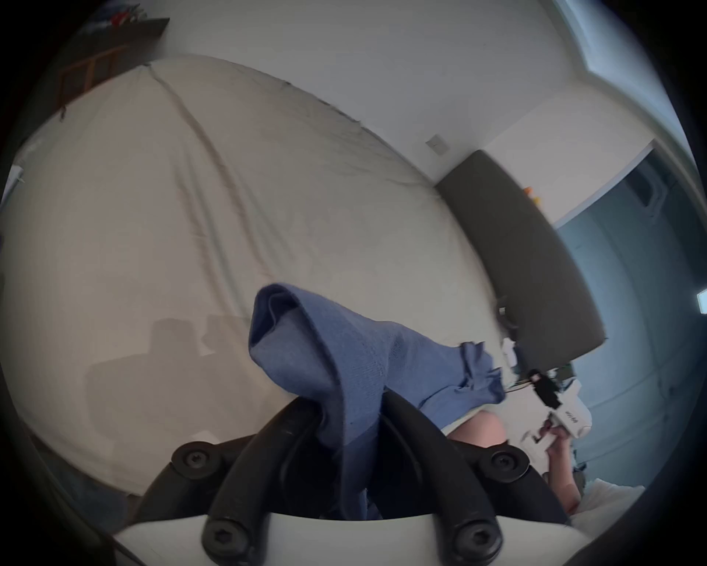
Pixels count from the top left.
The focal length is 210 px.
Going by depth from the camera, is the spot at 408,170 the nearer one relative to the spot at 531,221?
Nope.
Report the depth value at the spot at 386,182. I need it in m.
0.724 m.
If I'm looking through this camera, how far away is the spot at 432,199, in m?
1.095 m.
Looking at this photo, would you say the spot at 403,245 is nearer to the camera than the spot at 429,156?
Yep.
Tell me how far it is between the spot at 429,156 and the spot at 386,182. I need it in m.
0.901 m.
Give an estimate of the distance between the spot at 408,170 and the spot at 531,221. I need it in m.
0.780 m.
